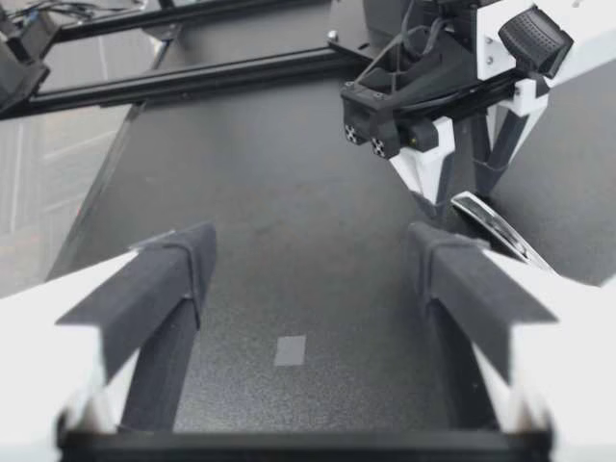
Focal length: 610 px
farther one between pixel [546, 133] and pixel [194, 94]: Pixel [194, 94].
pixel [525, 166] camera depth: 45.6 cm.
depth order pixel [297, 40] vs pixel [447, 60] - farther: Pixel [297, 40].
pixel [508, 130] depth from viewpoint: 37.1 cm.
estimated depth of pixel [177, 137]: 59.3 cm.
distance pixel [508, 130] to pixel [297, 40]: 35.9 cm.
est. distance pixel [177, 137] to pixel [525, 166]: 32.1 cm.
